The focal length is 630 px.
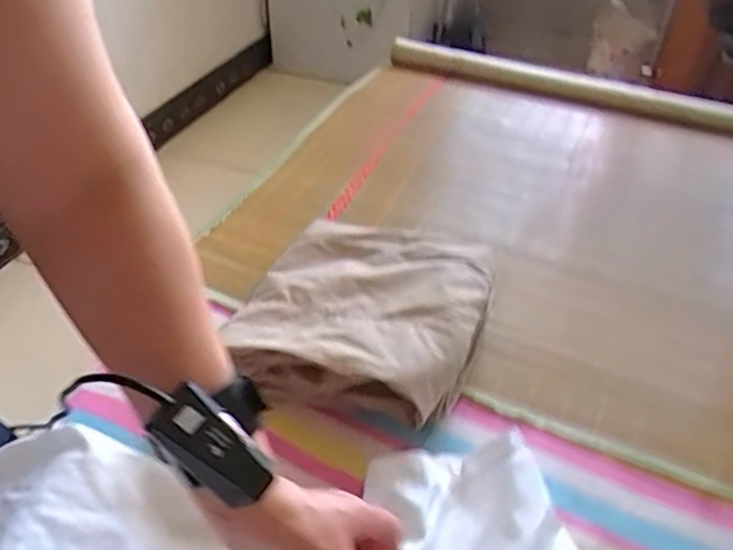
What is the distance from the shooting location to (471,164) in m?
1.00

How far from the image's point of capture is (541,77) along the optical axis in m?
1.23

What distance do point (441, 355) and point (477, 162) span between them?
490mm

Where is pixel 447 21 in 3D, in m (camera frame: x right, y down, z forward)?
(0.269, -0.839, 2.081)

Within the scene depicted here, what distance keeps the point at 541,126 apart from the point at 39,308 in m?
0.84

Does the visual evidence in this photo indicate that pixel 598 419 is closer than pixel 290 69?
Yes

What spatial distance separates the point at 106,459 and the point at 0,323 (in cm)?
25.7

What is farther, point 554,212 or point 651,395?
point 554,212

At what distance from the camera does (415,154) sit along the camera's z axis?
103.7 centimetres

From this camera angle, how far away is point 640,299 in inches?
30.03

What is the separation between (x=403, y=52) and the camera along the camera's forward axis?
1.28 m

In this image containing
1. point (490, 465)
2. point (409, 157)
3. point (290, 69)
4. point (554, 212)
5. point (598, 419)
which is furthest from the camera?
point (290, 69)

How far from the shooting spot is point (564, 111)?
1.17 m

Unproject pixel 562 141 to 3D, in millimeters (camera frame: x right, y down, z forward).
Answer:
(329, -224, 1055)

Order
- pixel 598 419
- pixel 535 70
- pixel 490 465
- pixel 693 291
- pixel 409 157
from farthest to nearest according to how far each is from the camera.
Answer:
pixel 535 70, pixel 409 157, pixel 693 291, pixel 598 419, pixel 490 465

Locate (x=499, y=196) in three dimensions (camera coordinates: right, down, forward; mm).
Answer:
(198, -117, 939)

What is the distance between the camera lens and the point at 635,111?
3.993 feet

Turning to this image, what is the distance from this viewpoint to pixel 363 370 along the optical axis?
561 millimetres

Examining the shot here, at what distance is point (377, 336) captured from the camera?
1.999ft

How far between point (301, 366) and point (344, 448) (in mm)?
102

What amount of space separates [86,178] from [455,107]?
3.037 feet

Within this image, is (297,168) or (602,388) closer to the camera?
(602,388)

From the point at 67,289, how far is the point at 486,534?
38.4cm
